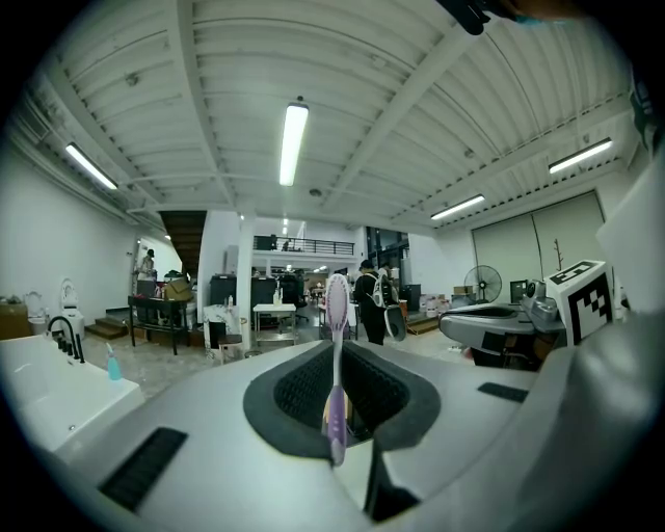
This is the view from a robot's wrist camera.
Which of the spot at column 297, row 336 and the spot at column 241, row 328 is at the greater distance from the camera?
spot at column 297, row 336
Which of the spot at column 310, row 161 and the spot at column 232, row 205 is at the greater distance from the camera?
spot at column 232, row 205
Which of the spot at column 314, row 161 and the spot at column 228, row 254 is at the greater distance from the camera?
spot at column 228, row 254
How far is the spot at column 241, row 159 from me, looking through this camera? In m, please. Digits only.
1.80
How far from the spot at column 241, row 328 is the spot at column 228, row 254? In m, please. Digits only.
2.51
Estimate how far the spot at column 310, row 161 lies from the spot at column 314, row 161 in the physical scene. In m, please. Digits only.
0.06
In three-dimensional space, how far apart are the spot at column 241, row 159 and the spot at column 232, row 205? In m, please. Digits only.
1.07
